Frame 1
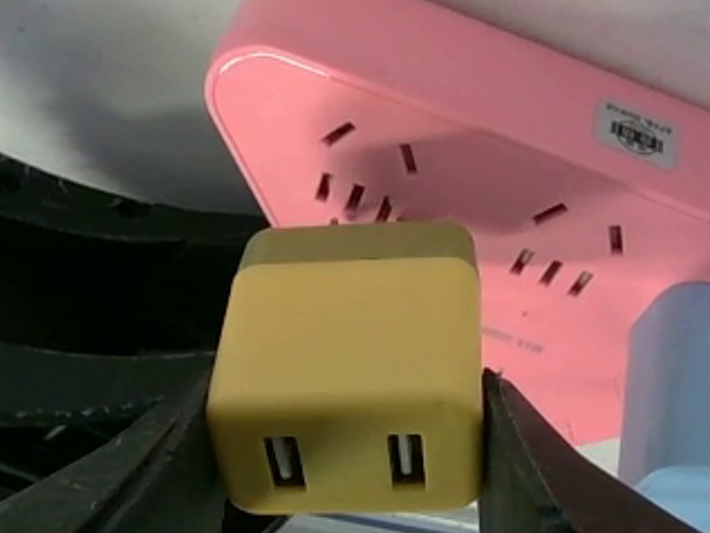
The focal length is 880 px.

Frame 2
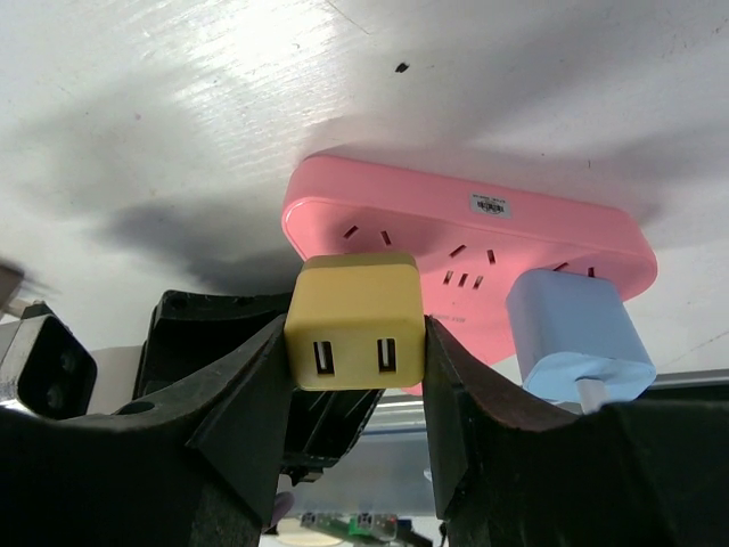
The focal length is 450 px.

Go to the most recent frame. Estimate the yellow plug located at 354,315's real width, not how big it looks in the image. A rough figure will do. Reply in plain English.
About 0.04 m.

